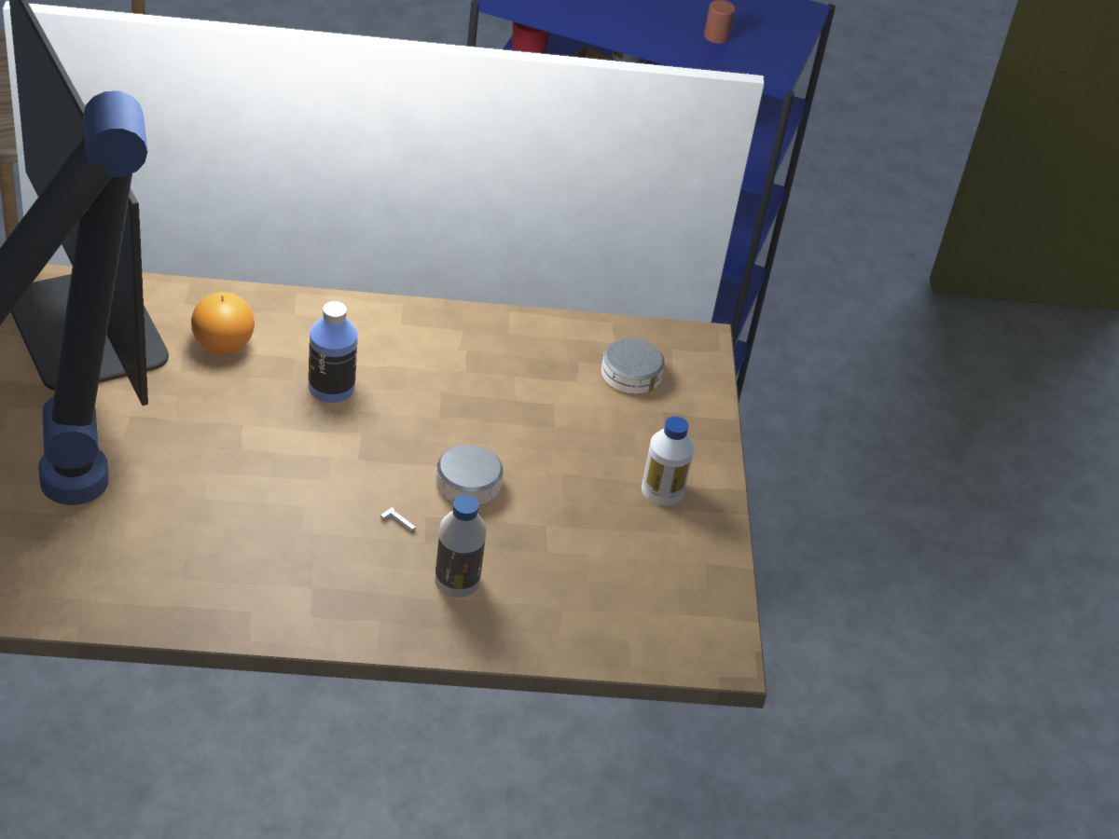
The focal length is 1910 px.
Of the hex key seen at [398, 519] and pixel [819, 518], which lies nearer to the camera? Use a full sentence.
Looking at the hex key seen at [398, 519] and pixel [819, 518], the camera sits closer to the hex key seen at [398, 519].

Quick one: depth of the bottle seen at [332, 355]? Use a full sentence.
The z-distance from the camera to the bottle seen at [332, 355] is 2.5 metres.

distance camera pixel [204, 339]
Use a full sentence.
The camera is separated from pixel [204, 339] by 2.6 metres.

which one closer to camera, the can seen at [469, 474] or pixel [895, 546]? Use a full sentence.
Between the can seen at [469, 474] and pixel [895, 546], the one closer to the camera is the can seen at [469, 474].

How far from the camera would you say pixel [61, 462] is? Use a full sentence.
Relative to the camera, pixel [61, 462] sits at a depth of 2.3 metres.

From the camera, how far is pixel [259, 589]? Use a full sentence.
Judging by eye, pixel [259, 589] is 2.3 metres from the camera.

